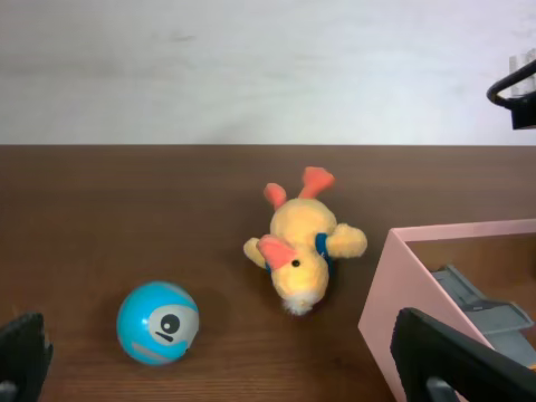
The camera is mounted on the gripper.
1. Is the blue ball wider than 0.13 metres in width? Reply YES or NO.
NO
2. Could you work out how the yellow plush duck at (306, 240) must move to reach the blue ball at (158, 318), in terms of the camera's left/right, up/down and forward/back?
left 0.118 metres, down 0.043 metres, back 0.087 metres
